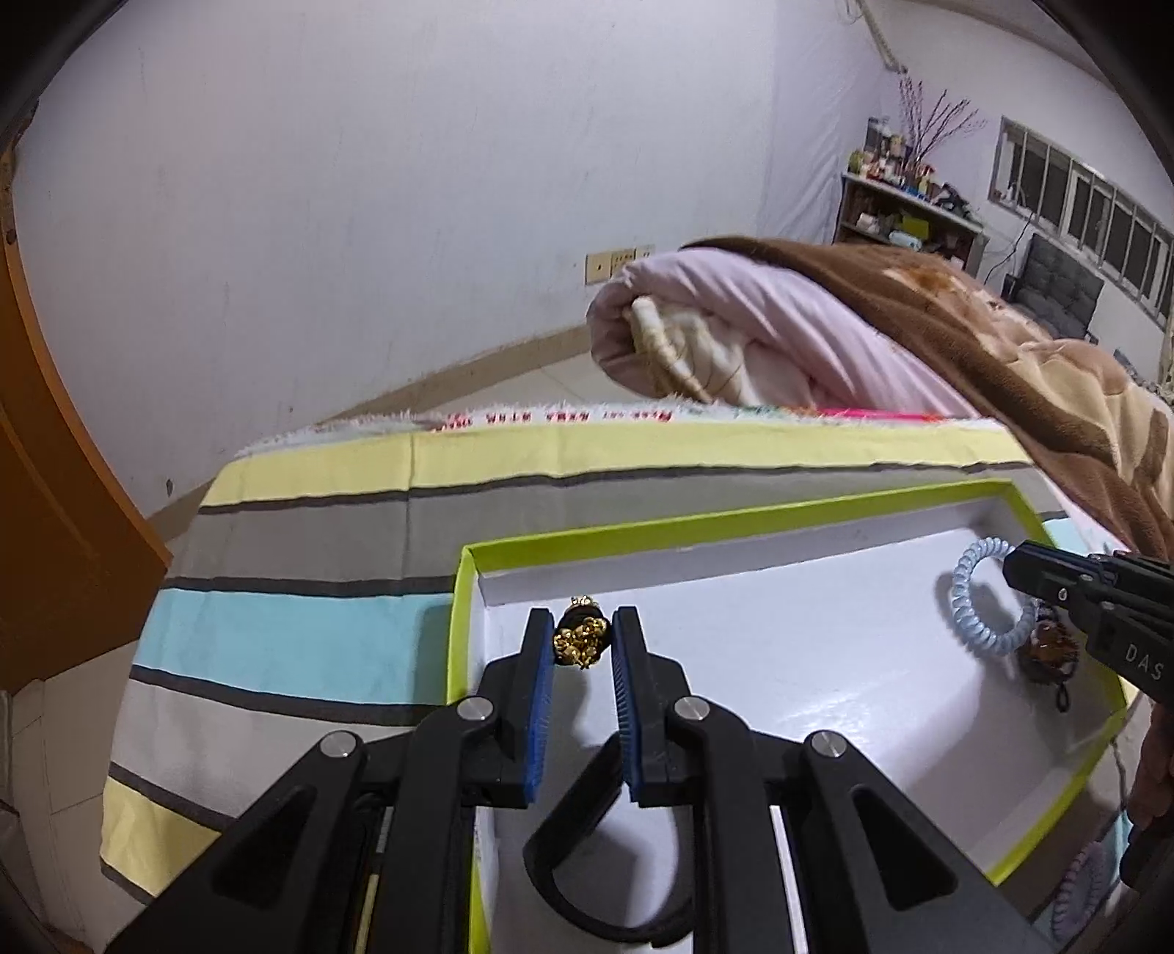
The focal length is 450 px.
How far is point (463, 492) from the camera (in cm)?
19.7
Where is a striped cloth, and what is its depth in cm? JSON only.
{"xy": [308, 616], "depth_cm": 15.1}
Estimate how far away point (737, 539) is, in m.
0.155
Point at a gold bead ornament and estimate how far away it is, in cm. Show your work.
Location: (582, 637)
Edges: (577, 666), (588, 596)
Size in the image = √((588 − 577)² + (666 − 596)²) = 71 px
True size ≈ 2.1 cm
Depth = focal length × true size ÷ size in the image = 450 × 2.1 ÷ 71 = 13.3 cm
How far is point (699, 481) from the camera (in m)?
0.202
